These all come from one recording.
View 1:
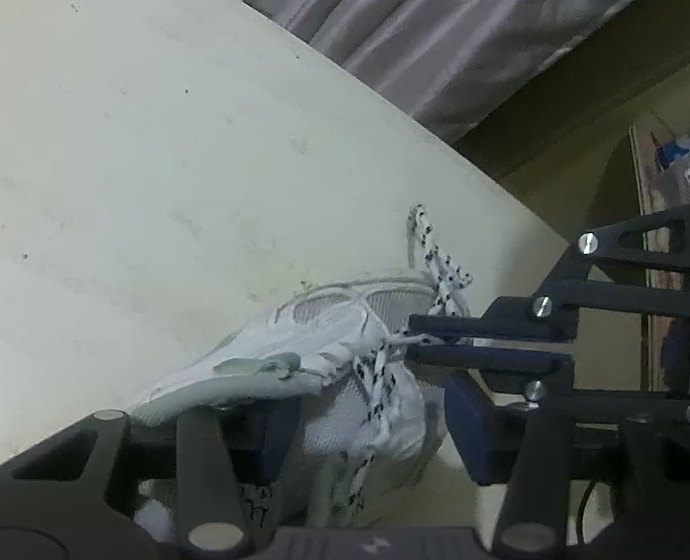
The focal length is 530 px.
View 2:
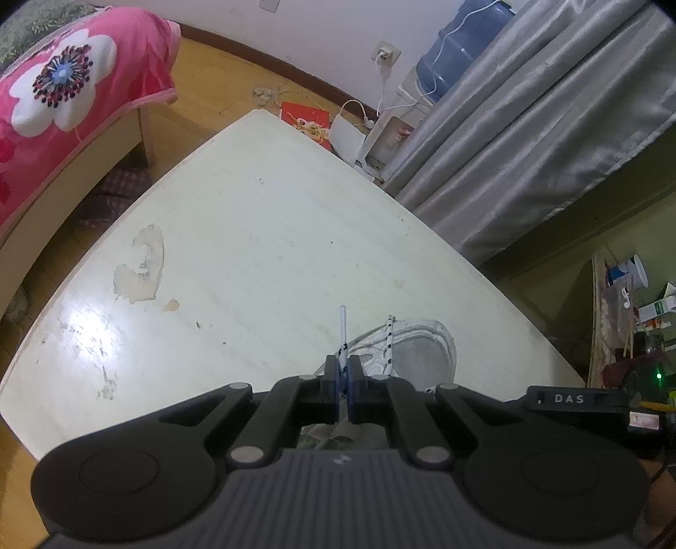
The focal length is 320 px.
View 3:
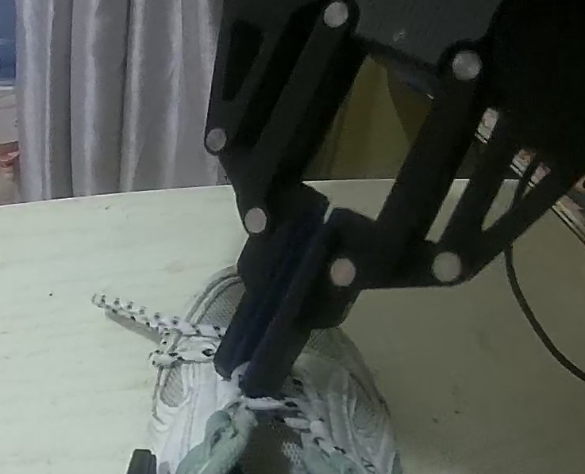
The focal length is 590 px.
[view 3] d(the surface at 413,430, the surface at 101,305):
17.1 cm
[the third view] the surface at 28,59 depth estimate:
84.8 cm
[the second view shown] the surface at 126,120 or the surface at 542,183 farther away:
the surface at 126,120
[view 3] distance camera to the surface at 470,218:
13.8 cm
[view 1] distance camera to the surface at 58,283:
19.8 cm
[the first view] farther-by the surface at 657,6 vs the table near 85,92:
51.5 cm
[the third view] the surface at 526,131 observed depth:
13.0 cm
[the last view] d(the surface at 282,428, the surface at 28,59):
85.7 cm
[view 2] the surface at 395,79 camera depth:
97.2 cm
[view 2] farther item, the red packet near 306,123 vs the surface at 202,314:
the red packet near 306,123
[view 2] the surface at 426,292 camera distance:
28.6 cm
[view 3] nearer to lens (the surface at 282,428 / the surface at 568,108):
the surface at 568,108
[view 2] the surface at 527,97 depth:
49.7 cm
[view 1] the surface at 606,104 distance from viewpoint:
83.1 cm
